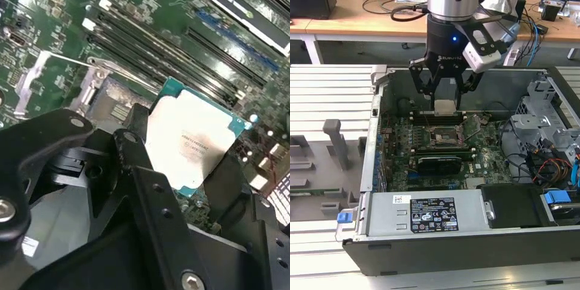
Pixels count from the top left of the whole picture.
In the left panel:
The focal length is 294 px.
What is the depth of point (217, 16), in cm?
21.5
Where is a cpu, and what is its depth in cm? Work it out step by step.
Location: (189, 143)
Opposite edges: (148, 116), (219, 161)
Span in pixels = √((219 - 148)² + (161 - 116)²) = 84 px
True span ≈ 4.3 cm
Distance = focal length · true span / span in pixels = 294 · 4.3 / 84 = 15.1 cm
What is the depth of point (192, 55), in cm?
27.0
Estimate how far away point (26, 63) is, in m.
0.27
